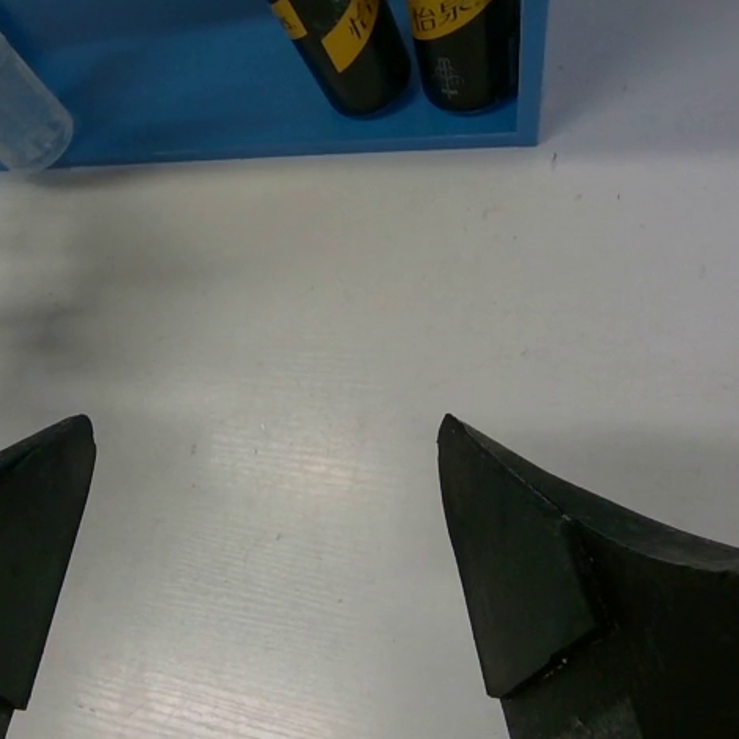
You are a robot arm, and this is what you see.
- how far in front of the tool tip is the bottle at column 340, row 24, along the approach
Answer in inches. Leave out the unit.
= 10.2
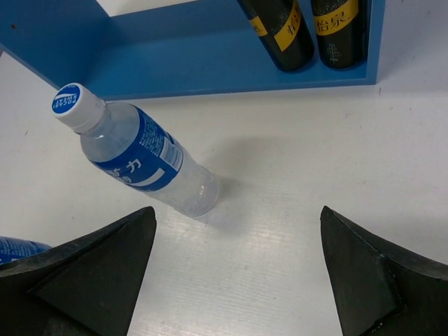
- how far in front of the tool tip is the bottle at column 124, row 143, along the approach
Answer in inches. Leave out the unit.
= 3.5
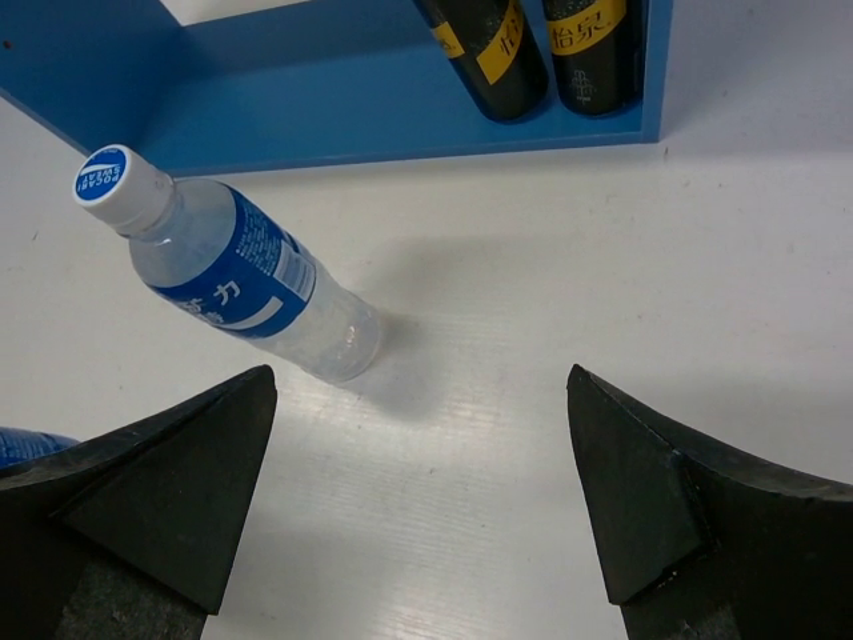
- how far in front of the tool tip is the bottle at column 208, row 252, along the approach
Answer in inches. Leave out the unit.
= 3.4
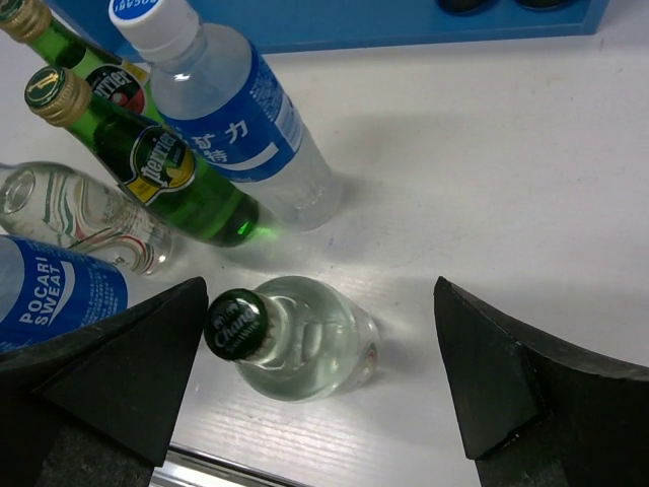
- how far in front of the tool tip is the green bottle at column 152, row 164, along the approach
Answer in inches. Leave out the unit.
= 4.5
